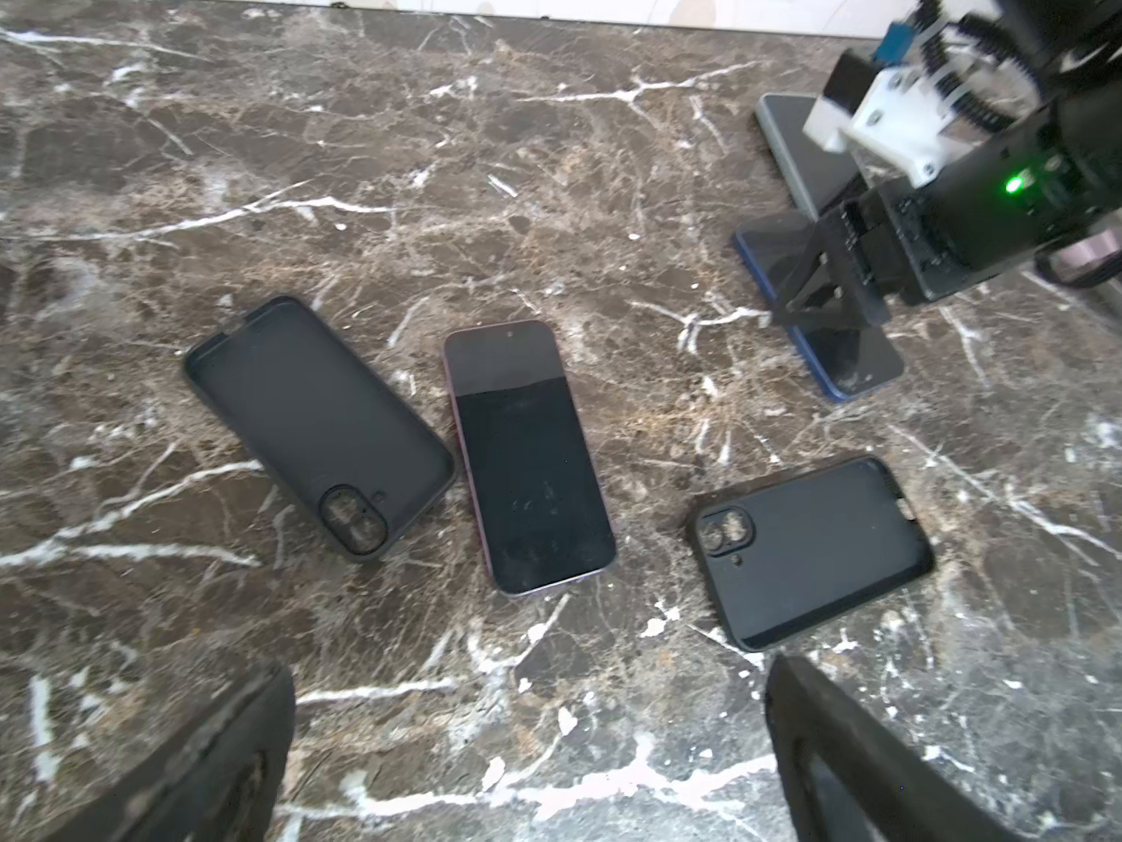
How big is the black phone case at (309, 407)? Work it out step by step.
Physical span ~ 14.5 cm
Edges: (239, 330), (412, 521)
Span in pixels = sqrt((412 - 239)**2 + (521 - 330)**2) = 258 px
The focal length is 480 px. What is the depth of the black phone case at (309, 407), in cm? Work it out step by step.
Depth = focal length * physical span / span in pixels = 480 * 14.5 / 258 = 27.0 cm
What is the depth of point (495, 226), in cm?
33.8
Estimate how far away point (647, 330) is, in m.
0.33
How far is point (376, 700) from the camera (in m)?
0.22
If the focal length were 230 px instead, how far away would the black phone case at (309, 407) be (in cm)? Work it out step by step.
Depth = focal length * physical span / span in pixels = 230 * 14.5 / 258 = 12.9 cm
